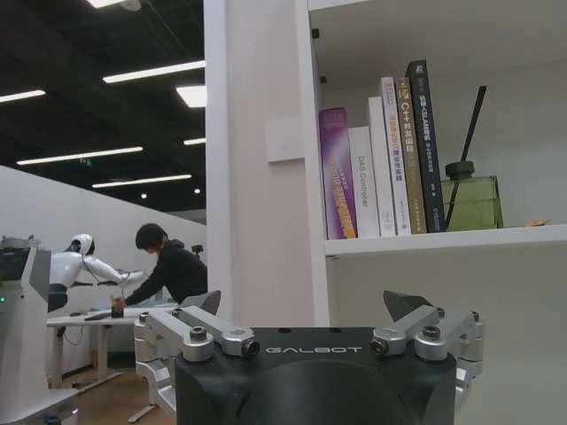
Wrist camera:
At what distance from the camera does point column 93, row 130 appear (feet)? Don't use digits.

Twenty feet.

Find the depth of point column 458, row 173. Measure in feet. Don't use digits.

Two feet.

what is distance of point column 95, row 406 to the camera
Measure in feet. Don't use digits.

Nine feet.

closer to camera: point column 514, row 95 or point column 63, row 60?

Point column 514, row 95.

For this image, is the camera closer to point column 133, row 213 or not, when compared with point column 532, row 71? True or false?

False.

